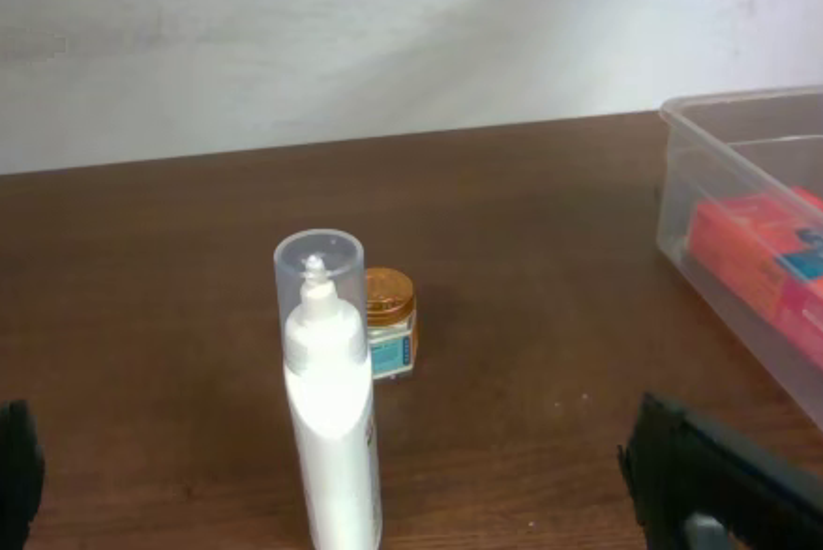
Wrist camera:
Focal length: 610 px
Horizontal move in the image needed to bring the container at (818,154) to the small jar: left.
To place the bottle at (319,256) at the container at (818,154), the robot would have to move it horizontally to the right in the image.
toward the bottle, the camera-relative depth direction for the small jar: closer
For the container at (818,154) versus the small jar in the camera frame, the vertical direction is up.
